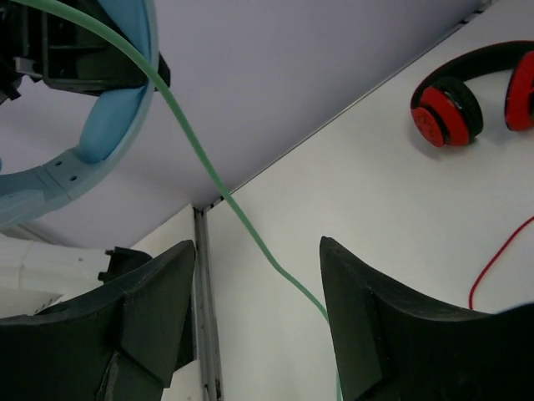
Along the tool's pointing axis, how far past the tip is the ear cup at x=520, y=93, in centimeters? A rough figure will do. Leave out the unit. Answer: 23
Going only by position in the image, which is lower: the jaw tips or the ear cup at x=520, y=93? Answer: the jaw tips
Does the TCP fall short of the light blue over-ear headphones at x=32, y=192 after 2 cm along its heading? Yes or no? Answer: yes
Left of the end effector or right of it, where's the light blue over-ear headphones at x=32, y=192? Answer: left
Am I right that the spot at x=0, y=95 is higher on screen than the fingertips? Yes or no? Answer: yes
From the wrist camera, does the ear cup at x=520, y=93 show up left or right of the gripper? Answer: right
